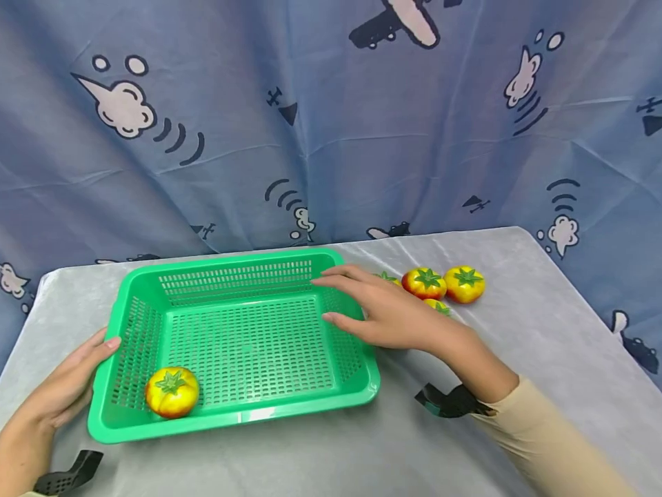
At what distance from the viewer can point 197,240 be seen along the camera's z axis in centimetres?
62.4

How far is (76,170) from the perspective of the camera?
1.529ft

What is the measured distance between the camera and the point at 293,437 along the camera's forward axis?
453mm

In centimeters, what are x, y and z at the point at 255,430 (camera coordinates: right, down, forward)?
(-10.7, 28.5, 45.9)

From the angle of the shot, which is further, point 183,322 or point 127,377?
point 183,322

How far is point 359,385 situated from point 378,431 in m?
0.111

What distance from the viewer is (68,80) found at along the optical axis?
0.370 m

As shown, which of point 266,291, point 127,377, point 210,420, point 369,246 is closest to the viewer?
point 210,420

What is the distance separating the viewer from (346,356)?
0.489 meters

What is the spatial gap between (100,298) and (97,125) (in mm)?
342

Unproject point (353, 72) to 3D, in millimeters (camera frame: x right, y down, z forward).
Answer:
(31, -274, 470)

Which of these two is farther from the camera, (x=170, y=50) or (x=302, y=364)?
(x=302, y=364)

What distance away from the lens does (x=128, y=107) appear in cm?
40.5

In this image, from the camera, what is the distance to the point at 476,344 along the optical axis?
34.6 centimetres

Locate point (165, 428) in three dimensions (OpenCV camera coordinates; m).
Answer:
(-0.187, 0.226, 0.360)

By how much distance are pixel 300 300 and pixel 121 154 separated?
0.382 meters

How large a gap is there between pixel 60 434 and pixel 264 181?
0.511 meters

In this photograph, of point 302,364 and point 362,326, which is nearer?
point 362,326

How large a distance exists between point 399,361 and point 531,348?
0.226m

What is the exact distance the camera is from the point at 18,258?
0.570 metres

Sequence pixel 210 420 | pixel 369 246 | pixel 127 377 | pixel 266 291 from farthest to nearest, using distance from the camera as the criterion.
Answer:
pixel 369 246
pixel 266 291
pixel 127 377
pixel 210 420

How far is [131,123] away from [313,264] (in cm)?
34.7

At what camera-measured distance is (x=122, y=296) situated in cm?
47.0
